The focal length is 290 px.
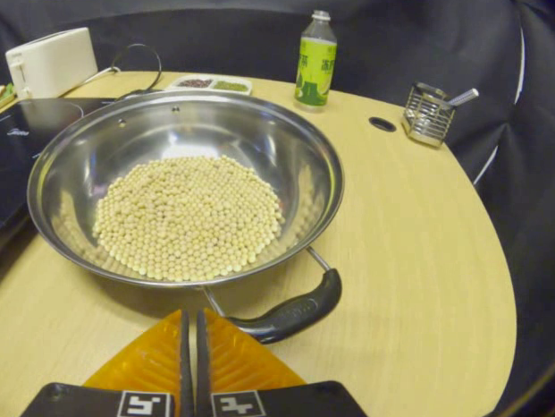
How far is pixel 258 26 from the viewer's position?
1.977 ft

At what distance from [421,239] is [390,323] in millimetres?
128

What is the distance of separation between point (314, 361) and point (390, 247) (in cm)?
15.7

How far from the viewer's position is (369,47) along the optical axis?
63.2 centimetres

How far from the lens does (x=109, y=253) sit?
20.6cm

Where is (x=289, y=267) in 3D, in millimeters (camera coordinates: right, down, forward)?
(12, 58, 248)

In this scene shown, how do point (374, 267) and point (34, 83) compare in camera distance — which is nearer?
point (374, 267)

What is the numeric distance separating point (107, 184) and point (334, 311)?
10.27 inches

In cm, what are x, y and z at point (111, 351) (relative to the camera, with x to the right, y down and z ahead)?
(-11.0, 12.1, 15.7)

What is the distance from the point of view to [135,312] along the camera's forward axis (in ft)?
0.610

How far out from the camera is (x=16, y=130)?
0.844 feet

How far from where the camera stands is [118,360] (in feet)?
0.274

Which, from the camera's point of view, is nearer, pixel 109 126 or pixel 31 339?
pixel 31 339

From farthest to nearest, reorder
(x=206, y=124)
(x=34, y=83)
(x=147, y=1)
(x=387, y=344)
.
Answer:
(x=147, y=1), (x=34, y=83), (x=206, y=124), (x=387, y=344)

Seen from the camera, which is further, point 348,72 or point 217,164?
point 348,72

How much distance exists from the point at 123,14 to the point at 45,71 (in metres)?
0.342

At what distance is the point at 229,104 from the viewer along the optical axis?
30.9 cm

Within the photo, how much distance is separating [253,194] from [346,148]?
21.7cm

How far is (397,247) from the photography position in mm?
292

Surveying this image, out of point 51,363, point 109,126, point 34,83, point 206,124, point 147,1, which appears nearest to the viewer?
point 51,363

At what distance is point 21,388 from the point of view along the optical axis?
10.4cm

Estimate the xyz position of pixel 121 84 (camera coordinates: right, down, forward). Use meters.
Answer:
(-0.344, -0.337, 0.536)

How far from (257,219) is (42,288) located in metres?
0.209
